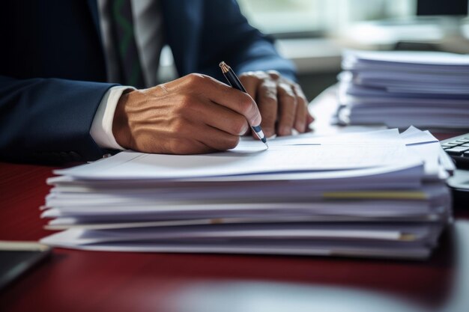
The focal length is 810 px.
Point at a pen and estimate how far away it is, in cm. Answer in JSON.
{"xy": [240, 88], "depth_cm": 68.9}
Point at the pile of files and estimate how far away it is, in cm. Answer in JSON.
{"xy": [263, 199], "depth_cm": 55.8}
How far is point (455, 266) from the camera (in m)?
0.526
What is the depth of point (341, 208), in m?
0.541
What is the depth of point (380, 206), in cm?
53.7
